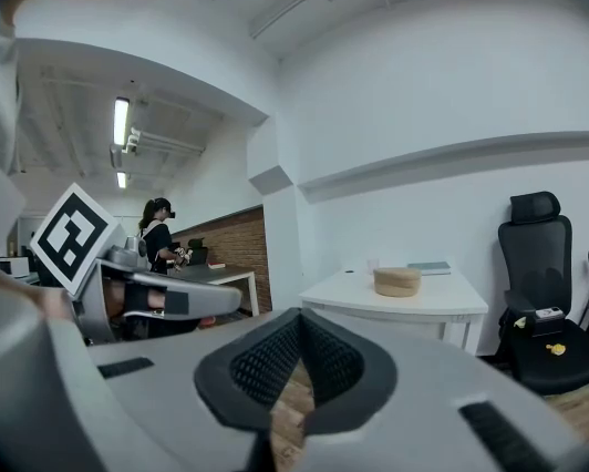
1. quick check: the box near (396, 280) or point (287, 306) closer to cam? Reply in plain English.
Out of the box near (396, 280) and point (287, 306), closest to the camera is the box near (396, 280).
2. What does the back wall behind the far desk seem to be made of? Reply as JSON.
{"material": "brick"}
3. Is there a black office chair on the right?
Yes, a black office chair with a headrest is on the right.
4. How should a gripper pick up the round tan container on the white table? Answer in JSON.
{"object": "round tan container", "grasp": "close the jaws gently around its sides", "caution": "avoid squeezing hard and keep it level while lifting"}
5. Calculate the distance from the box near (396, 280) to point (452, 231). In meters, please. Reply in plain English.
The box near (396, 280) and point (452, 231) are 0.63 m apart.
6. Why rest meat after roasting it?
Resting lets the juices settle back through the meat, so less runs out when you carve it.
